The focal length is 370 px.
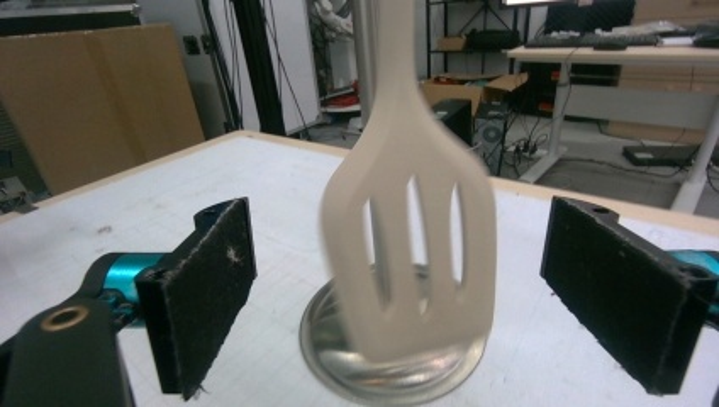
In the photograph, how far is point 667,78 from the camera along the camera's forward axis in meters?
1.703

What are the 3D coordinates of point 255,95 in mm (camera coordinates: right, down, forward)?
(-444, -456, 1570)

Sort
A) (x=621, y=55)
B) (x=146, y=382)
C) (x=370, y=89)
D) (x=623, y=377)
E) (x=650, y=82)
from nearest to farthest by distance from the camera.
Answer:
(x=370, y=89), (x=623, y=377), (x=146, y=382), (x=621, y=55), (x=650, y=82)

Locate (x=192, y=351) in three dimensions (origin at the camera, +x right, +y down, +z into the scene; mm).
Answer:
(-32, 28, 69)

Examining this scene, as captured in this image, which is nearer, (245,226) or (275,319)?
(245,226)

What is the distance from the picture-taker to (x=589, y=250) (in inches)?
3.27

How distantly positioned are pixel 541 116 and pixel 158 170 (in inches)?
103.57

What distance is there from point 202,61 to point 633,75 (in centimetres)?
232.4

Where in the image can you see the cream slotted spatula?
(406, 229)

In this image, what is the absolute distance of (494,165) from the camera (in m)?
1.765

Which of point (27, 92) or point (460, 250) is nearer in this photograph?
point (460, 250)

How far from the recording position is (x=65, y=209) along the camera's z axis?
55.8 cm

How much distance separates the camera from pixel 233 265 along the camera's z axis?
8.9cm

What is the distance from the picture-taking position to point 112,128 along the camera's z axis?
5.858ft

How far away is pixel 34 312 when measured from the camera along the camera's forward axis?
13.83 inches

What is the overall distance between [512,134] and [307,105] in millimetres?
1396

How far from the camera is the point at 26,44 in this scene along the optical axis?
147.8 cm

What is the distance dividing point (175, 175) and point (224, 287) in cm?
62.8
